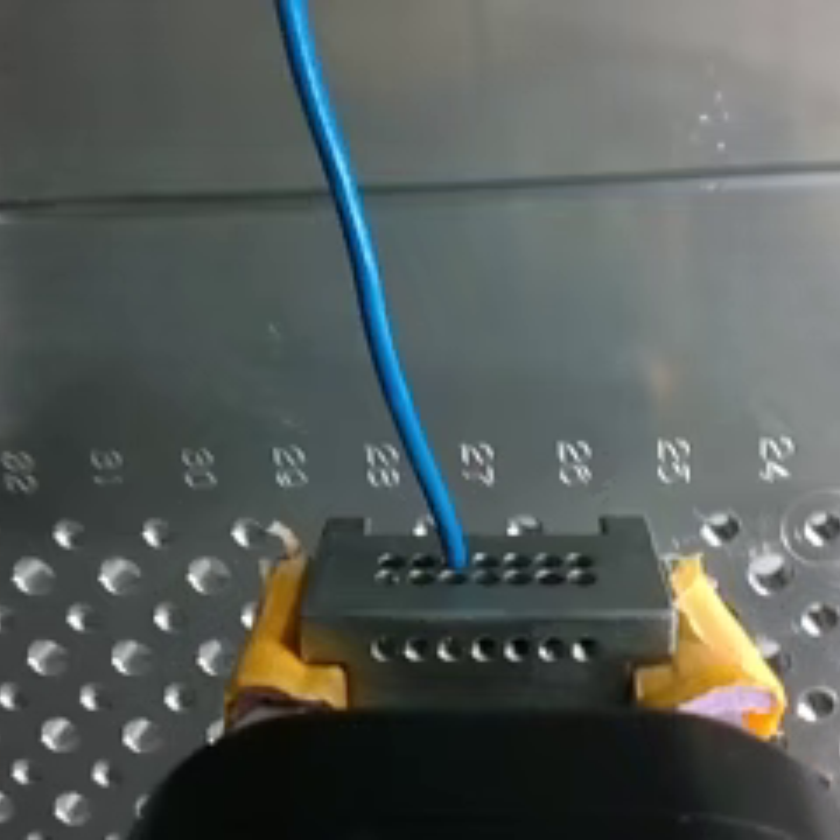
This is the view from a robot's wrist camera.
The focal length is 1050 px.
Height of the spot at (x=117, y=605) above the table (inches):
0.0
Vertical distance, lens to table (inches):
8.2
